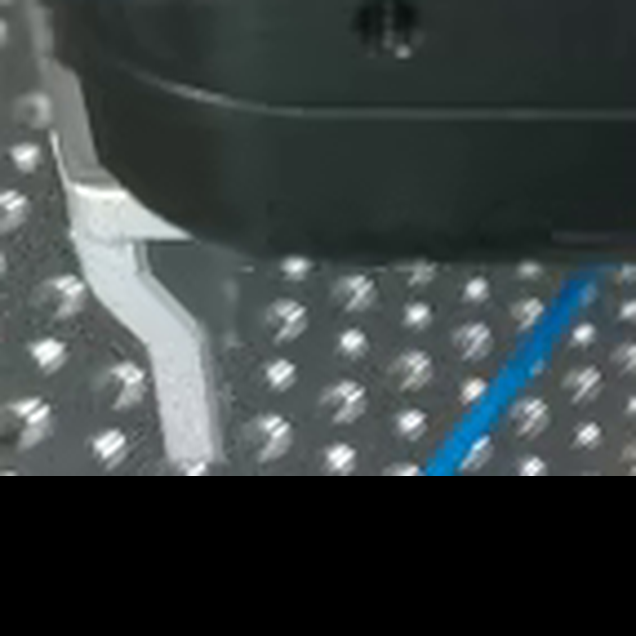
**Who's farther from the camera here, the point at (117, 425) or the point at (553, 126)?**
the point at (117, 425)

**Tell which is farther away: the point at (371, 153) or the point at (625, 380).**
the point at (625, 380)

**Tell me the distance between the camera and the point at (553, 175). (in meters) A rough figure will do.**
0.09 m

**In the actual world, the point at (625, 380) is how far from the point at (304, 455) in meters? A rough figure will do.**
0.09 m

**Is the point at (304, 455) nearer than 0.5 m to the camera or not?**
yep

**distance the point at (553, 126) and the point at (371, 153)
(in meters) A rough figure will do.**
0.01 m

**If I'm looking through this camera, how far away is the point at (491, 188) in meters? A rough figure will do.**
0.09 m

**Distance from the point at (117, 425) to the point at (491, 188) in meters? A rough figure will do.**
0.15 m

